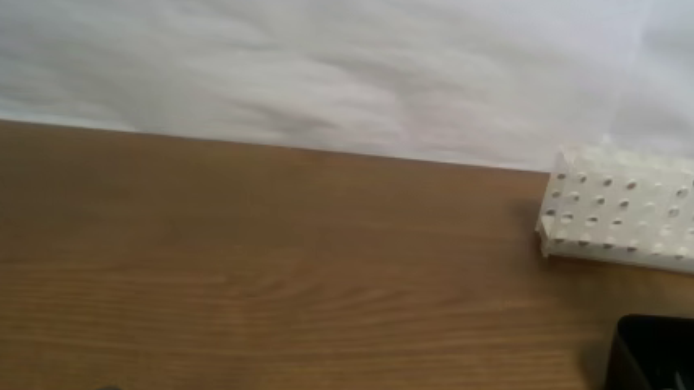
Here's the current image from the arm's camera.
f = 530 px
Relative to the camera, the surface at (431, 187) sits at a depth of 575 mm.
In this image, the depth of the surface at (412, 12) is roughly 566 mm.
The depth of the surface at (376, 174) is 591 mm.
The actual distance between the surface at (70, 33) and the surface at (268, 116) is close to 225 mm.
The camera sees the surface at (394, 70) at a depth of 596 mm.
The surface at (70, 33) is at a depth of 600 mm.
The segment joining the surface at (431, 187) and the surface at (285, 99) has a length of 197 mm.
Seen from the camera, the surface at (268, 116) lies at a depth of 630 mm.
